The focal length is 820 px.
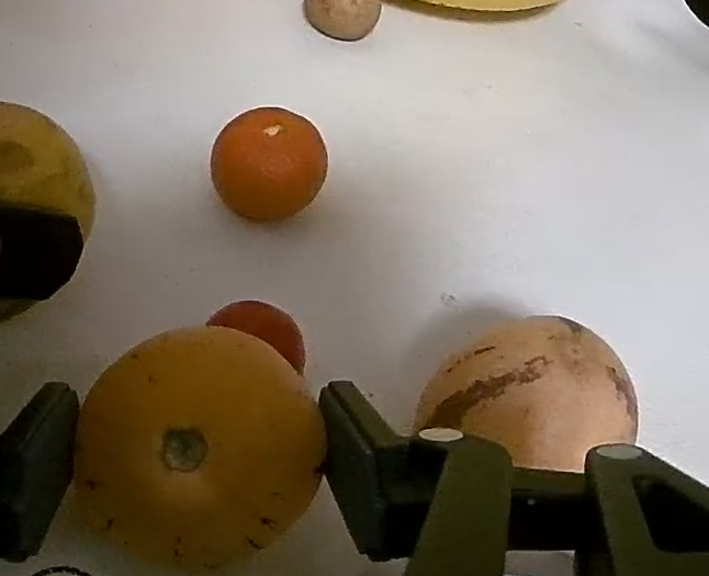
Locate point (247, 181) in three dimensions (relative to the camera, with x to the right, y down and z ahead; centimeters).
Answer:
(-2.9, -2.9, 22.1)

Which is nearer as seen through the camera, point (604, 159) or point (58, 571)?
point (58, 571)

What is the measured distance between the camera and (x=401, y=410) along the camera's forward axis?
0.202 metres

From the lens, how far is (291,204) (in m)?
0.225

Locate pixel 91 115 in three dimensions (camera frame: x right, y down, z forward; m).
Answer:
(-0.082, -0.054, 0.244)

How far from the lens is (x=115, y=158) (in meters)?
0.234

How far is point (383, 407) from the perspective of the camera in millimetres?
201

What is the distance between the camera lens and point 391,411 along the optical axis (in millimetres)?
201

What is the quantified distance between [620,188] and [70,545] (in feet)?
0.721

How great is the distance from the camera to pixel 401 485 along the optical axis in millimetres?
108

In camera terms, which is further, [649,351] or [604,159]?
[604,159]

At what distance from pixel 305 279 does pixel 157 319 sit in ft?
0.141

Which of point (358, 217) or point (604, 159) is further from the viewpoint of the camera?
point (604, 159)

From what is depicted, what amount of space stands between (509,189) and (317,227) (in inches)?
2.86

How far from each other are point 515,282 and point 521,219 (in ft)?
0.095

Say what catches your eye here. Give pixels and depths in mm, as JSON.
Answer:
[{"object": "round yellow-orange orange", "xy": [198, 443], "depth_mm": 129}]

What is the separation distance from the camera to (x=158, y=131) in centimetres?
24.7

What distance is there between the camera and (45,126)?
170mm
